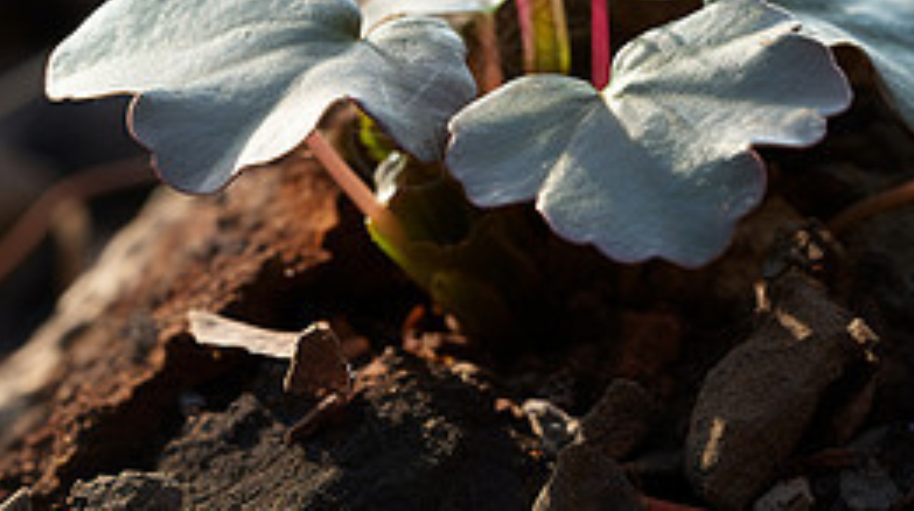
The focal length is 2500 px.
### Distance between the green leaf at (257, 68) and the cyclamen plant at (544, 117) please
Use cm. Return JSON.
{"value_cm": 3.2}

